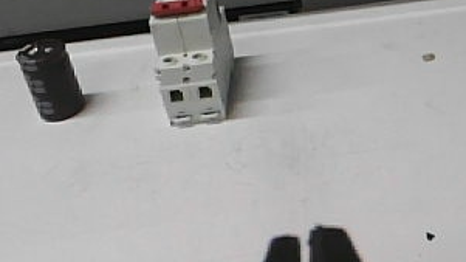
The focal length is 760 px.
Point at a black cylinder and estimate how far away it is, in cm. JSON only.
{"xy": [42, 61], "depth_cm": 46.9}
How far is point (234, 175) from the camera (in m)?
0.415
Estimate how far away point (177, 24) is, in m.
0.444
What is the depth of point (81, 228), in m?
0.395
